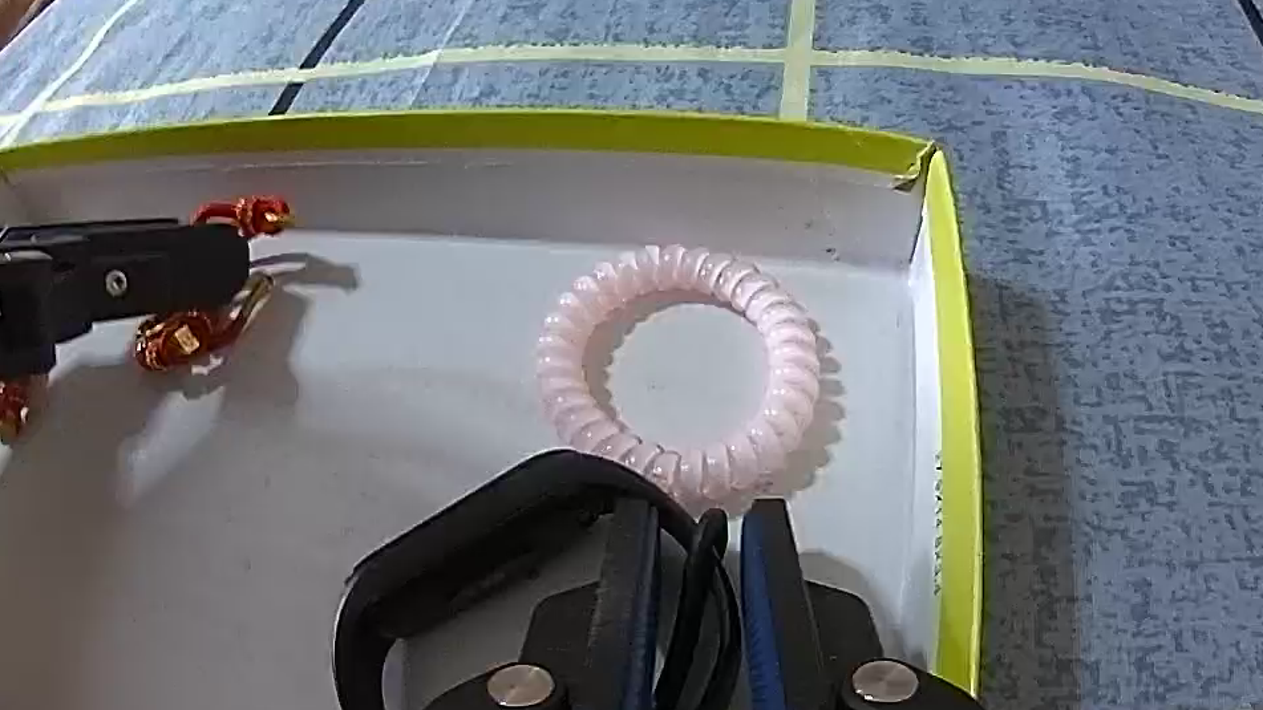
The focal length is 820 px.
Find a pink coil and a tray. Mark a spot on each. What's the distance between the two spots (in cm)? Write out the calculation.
Pink coil: at (709, 475), depth: about 13.5 cm
Tray: at (83, 607), depth: about 12.8 cm
Gap across the image: about 13.4 cm
Depth gap = 13.5 - 12.8 = 0.7 cm
Total distance = sqrt(gap across the image^2 + depth gap^2) = sqrt(13.4^2 + 0.7^2) = 13.4 cm
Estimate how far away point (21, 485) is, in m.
0.146
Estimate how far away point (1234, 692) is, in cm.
10.5
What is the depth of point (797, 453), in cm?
14.1
